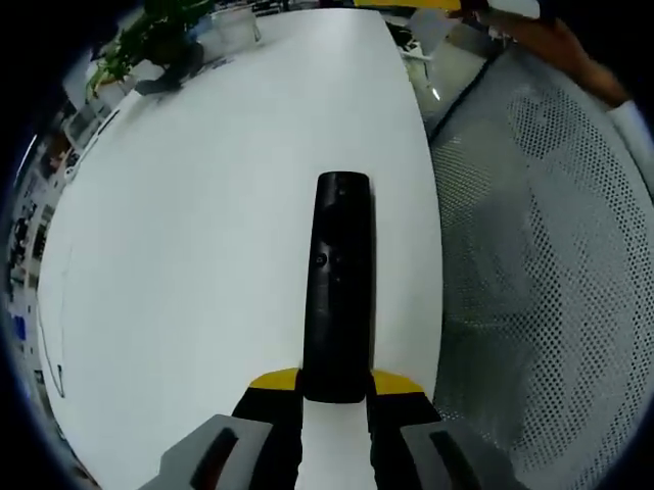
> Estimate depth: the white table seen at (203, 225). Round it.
Maybe 15 cm.
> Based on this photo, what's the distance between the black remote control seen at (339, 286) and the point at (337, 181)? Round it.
Roughly 6 cm in a straight line.
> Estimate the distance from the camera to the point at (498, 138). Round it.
Its depth is about 12 cm.
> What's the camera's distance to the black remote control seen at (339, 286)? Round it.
Maybe 11 cm.
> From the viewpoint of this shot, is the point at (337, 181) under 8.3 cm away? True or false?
false
